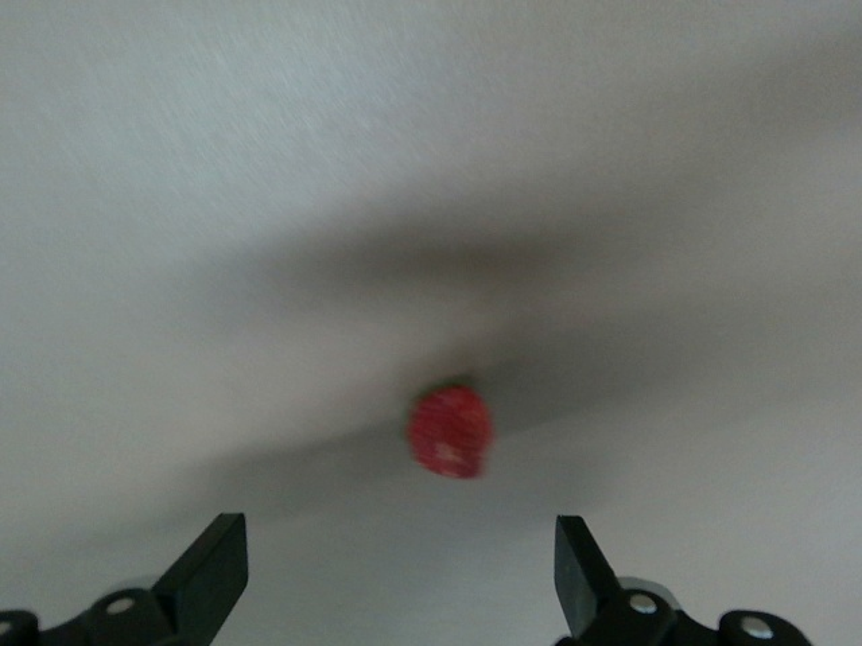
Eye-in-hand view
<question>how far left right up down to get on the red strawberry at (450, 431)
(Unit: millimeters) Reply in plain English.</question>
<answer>15 millimeters right and 28 millimeters up to line up with the red strawberry at (450, 431).</answer>
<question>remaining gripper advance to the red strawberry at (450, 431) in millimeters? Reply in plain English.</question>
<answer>I'd say 10 millimeters.</answer>
